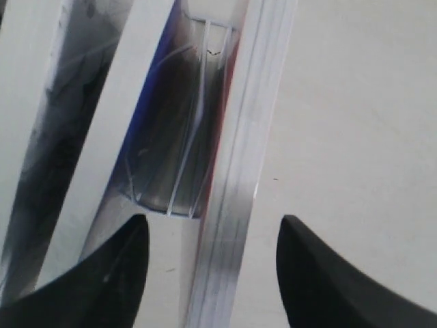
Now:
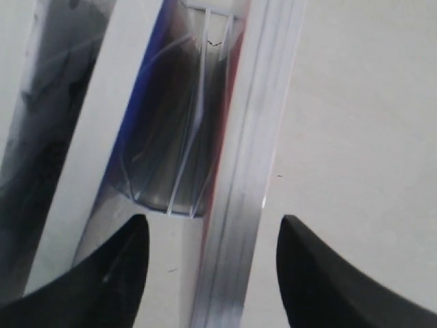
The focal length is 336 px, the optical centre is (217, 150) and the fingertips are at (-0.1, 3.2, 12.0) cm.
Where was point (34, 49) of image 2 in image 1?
[57, 51]
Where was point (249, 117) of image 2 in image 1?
[243, 119]
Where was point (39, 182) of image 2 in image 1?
[55, 171]
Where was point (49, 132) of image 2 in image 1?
[65, 126]
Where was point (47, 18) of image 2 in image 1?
[69, 24]
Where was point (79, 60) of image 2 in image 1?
[92, 64]
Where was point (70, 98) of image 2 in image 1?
[84, 98]
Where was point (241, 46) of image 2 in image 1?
[236, 49]
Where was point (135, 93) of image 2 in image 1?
[143, 95]
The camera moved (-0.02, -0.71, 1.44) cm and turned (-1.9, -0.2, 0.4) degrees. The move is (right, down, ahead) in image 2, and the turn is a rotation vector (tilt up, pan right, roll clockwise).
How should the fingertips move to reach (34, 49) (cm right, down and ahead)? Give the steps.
Same point in image 1: (57, 51)
Lens distortion: small
Without the rotation = (57, 51) rotated by (1.9, 0.2, -0.4) degrees = (56, 40)
Disparity in x = 56 − 34 = 22 px
Pixels from centre = 56 − 217 = -161 px
Depth = (focal length × move right − pixels from centre × move ahead) ÷ disparity = (336 × (-0.02) − (-161) × 1.44) ÷ 22 = (-6.72 − (-231.84)) ÷ 22 = 225.12 ÷ 22 = 10.2 cm
Right of the camera = (x − centre x) × depth ÷ focal length = (34 − 217) × 10.2 ÷ 336 = -5.6 cm
Down from the camera = (y − centre y) × depth ÷ focal length = (49 − 150) × 10.2 ÷ 336 = -3.1 cm
Offset = (right, down, depth) − fingertips = (-5.6, -3.1, 10.2) − (-0.1, 3.2, 12.0) = (-5.5, -6.3, -1.8) cm
Between the fingers? no
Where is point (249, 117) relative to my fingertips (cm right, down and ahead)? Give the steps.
Same point in image 1: (243, 119)
Lens distortion: small
Without the rotation = (243, 119) rotated by (1.9, 0.2, -0.4) degrees = (244, 108)
Disparity in y = 108 − 117 = -9 px, too small to triangulate
Estimated depth ≈ 10.2 cm
Right of the camera = (x − centre x) × depth ÷ focal length = (249 − 217) × 10.2 ÷ 336 = 1.0 cm
Down from the camera = (y − centre y) × depth ÷ focal length = (117 − 150) × 10.2 ÷ 336 = -1.0 cm
Offset = (right, down, depth) − fingertips = (1.0, -1.0, 10.2) − (-0.1, 3.2, 12.0) = (1.1, -4.2, -1.8) cm
Between the fingers? no
